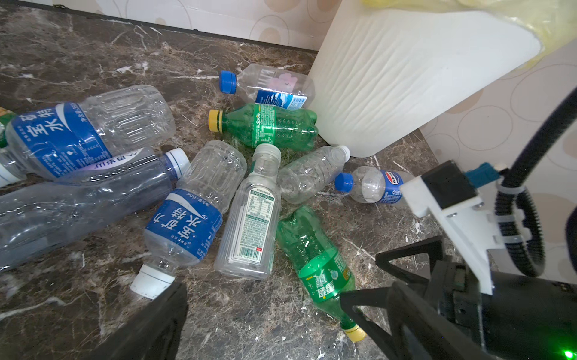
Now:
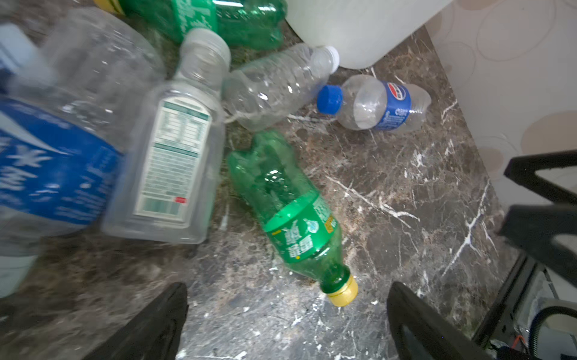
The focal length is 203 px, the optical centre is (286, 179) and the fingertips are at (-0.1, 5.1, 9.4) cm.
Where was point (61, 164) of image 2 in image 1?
[203, 225]
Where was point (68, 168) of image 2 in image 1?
[205, 227]
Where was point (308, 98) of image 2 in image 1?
[329, 181]
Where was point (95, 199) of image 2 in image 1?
[209, 245]
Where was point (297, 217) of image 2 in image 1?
[323, 268]
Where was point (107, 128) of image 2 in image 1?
[221, 205]
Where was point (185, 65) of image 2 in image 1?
[257, 165]
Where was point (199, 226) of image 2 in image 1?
[267, 266]
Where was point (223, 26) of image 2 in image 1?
[279, 140]
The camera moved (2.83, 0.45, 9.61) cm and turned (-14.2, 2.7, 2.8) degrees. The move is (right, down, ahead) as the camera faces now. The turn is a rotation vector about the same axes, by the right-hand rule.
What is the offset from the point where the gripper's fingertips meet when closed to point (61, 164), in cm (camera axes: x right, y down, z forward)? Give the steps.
In image 1: (203, 225)
Lens distortion: small
Corrected for the turn = (203, 225) rotated by (14.2, -2.7, -2.8) degrees = (195, 179)
Shift in x = 195 - 61 = 134 px
Pixels from centre = 195 - 286 = -91 px
Depth = (focal length * move right - pixels from centre * move ahead) / shift = (203 * 2.83 - (-91) * 9.61) / 134 = (574.49 - (-874.51)) / 134 = 1449 / 134 = 10.8 cm
Right of the camera = (x - centre x) * depth / focal length = (61 - 286) * 10.8 / 203 = -12.0 cm
Down from the camera = (y - centre y) * depth / focal length = (164 - 179) * 10.8 / 203 = -0.8 cm
From the fingertips = (right, down, depth) - fingertips = (-12.0, -0.8, 10.8) - (-0.1, 5.1, 9.4) = (-11.9, -5.9, 1.4) cm
Between the fingers? no
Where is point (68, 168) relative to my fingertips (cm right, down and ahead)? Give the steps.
In image 1: (205, 227)
Lens distortion: small
Corrected for the turn = (205, 227) rotated by (14.2, -2.7, -2.8) degrees = (197, 180)
Shift in x = 197 - 68 = 129 px
Pixels from centre = 197 - 286 = -89 px
Depth = (focal length * move right - pixels from centre * move ahead) / shift = (203 * 2.83 - (-89) * 9.61) / 129 = (574.49 - (-855.29)) / 129 = 1429.78 / 129 = 11.1 cm
Right of the camera = (x - centre x) * depth / focal length = (68 - 286) * 11.1 / 203 = -11.9 cm
Down from the camera = (y - centre y) * depth / focal length = (168 - 179) * 11.1 / 203 = -0.6 cm
From the fingertips = (right, down, depth) - fingertips = (-11.9, -0.6, 11.1) - (-0.1, 5.1, 9.4) = (-11.8, -5.7, 1.7) cm
Between the fingers? no
